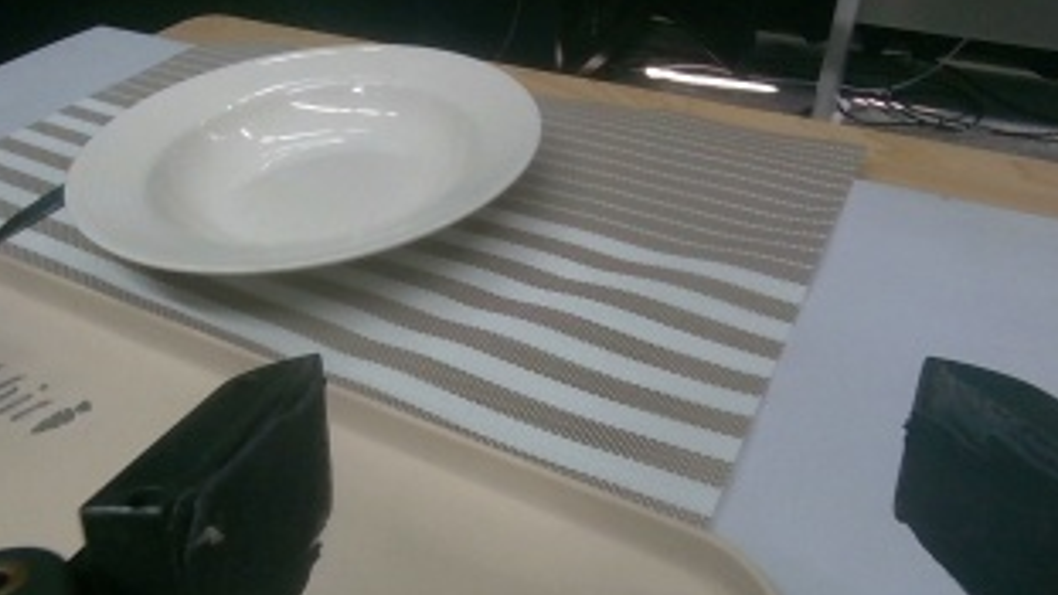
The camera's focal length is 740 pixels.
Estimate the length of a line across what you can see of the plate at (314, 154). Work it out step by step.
True size ≈ 20.8 cm
Edge pixels: (69, 206), (539, 112)
Apparent size = √((539 - 69)² + (206 - 112)²) = 479 px
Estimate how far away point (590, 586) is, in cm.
20.8
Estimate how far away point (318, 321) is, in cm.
29.8
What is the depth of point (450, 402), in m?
0.264
